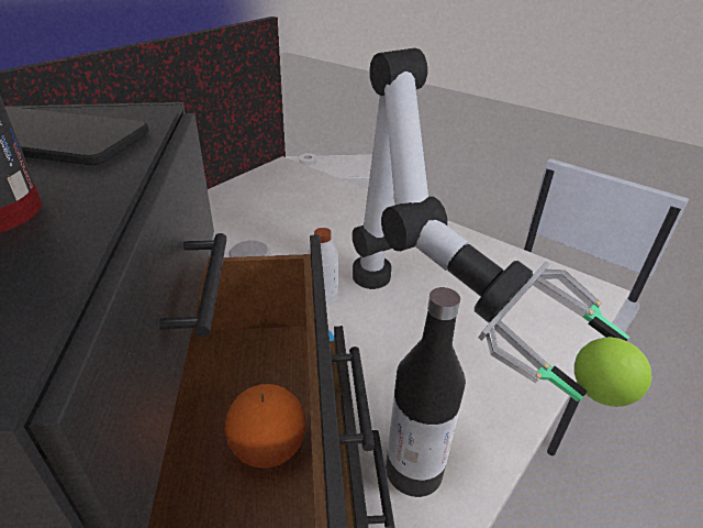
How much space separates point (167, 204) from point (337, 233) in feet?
2.516

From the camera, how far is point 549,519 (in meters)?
1.577

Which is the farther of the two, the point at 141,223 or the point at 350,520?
the point at 350,520

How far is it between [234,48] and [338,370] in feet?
2.978

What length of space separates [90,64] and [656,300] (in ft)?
8.375

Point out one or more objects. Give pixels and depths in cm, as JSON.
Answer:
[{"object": "bottle", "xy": [426, 402], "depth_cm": 52.7}, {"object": "phone", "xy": [73, 135], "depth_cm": 39.3}]

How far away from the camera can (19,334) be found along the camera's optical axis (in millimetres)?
223

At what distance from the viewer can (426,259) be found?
1.059 meters

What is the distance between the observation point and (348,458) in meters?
0.516

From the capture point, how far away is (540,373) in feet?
1.799

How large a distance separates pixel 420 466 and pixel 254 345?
0.249m

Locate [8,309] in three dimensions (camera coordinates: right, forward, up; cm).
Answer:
(-16.9, 23.7, -2.3)

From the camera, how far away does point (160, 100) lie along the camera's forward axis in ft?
3.561

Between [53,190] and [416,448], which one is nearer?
[53,190]

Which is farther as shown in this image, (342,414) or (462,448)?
(462,448)

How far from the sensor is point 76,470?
0.215m

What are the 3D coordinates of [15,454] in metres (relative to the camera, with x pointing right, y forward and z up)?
(-0.133, 0.191, -0.076)

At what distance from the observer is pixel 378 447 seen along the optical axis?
0.599 meters
